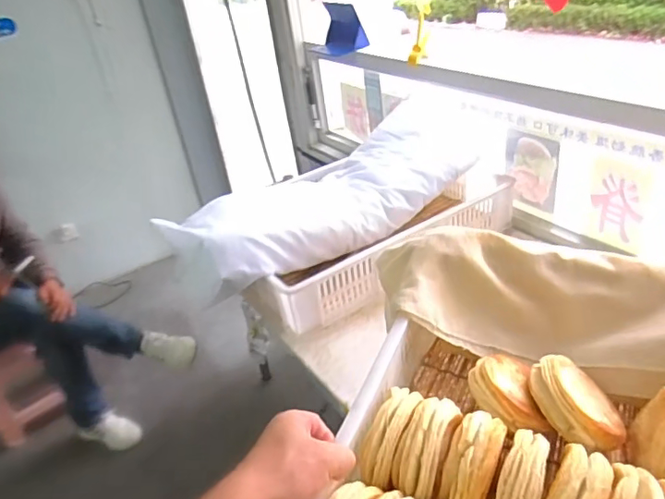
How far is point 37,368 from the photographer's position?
239.9cm

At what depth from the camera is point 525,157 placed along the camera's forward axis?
3.902 feet

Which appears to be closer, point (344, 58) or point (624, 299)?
point (624, 299)

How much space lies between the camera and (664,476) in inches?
19.41

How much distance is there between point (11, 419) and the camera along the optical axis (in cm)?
242.5

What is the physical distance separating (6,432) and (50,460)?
404mm

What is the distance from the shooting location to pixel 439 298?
0.674 meters

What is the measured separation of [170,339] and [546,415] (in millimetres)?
1584

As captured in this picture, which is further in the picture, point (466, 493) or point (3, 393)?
point (3, 393)

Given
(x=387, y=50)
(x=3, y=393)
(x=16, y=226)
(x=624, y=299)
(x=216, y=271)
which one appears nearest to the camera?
(x=624, y=299)

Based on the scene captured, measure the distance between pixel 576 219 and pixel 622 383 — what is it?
23.79 inches

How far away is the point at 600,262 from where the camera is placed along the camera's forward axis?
66.1 cm

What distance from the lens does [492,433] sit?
1.654ft

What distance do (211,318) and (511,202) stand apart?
79.37 inches

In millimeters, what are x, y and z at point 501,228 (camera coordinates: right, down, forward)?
(400, -49, 1241)

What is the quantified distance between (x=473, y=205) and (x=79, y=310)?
1408 mm

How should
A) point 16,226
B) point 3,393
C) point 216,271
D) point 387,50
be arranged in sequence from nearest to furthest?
point 216,271
point 387,50
point 16,226
point 3,393

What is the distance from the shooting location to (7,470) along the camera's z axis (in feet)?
6.869

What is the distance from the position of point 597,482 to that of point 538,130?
0.849 m

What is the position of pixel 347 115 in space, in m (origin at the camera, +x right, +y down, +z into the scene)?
(0.054, -0.469, 1.845)

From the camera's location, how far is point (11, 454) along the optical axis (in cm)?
210.4

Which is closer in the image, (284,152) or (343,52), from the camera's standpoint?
(343,52)

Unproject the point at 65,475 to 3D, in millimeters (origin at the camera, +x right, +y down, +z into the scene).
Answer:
(-1106, 934, 2174)
